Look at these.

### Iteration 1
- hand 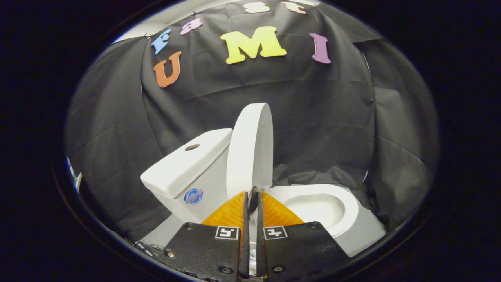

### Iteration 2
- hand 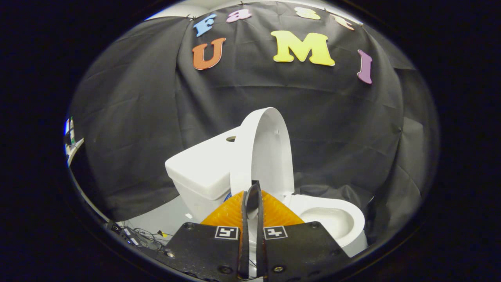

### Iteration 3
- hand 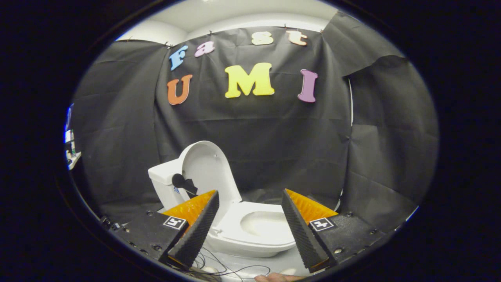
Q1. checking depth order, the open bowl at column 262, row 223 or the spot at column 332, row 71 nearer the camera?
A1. the open bowl at column 262, row 223

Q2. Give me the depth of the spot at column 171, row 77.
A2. roughly 989 mm

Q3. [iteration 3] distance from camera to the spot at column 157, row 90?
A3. roughly 949 mm

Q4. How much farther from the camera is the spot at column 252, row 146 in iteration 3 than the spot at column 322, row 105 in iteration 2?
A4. 355 mm

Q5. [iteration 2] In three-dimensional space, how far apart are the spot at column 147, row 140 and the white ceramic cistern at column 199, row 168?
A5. roughly 945 mm

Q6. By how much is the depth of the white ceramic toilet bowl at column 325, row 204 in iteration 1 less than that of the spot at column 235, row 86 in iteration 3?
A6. 504 mm

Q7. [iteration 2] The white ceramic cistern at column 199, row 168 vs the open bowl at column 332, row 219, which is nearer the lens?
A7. the white ceramic cistern

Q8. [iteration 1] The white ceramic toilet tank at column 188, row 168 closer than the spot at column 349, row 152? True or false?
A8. true

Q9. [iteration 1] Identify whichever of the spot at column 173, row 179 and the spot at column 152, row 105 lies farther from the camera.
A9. the spot at column 152, row 105

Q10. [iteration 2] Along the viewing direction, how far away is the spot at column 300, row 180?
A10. roughly 1067 mm

